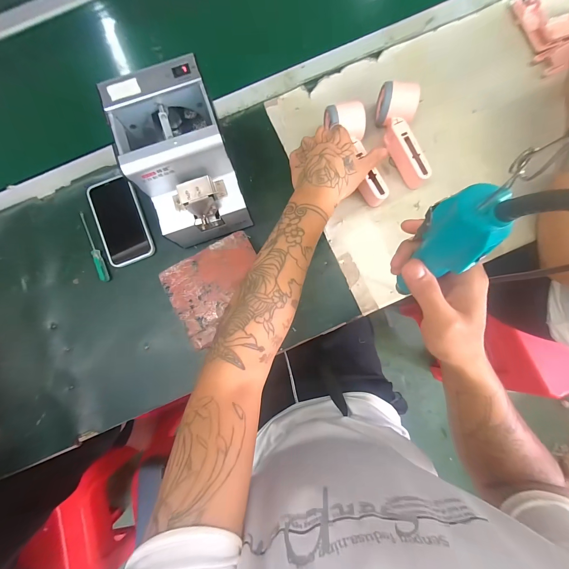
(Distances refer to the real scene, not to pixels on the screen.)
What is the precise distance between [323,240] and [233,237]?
0.480ft

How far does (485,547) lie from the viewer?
0.683 feet

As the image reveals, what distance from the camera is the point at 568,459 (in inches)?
41.50

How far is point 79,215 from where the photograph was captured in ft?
1.486

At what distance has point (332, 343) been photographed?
55.9 centimetres

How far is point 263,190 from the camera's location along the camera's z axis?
45.7 cm

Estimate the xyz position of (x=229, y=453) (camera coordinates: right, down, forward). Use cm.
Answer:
(-4.9, 14.8, 23.4)

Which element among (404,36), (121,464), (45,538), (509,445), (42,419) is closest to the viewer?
(509,445)

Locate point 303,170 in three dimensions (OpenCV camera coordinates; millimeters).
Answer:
(26, -152, 357)

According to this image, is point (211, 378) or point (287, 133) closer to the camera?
point (211, 378)

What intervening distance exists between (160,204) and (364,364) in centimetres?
47.2

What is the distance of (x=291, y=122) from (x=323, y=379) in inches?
18.47

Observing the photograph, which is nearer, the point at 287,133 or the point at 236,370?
the point at 236,370

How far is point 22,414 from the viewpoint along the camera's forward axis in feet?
1.376

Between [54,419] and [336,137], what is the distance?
598 millimetres

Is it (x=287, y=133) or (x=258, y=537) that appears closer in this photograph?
(x=258, y=537)

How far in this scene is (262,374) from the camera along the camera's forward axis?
1.039 feet

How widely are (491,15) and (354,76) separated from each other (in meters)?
0.263

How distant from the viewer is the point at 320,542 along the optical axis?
0.693 ft

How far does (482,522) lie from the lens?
23.1 cm

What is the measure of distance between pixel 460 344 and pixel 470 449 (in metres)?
0.192

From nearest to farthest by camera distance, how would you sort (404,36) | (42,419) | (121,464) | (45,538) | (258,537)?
(258,537) → (42,419) → (404,36) → (45,538) → (121,464)

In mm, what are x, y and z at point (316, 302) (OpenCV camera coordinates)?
(51, 30, 431)
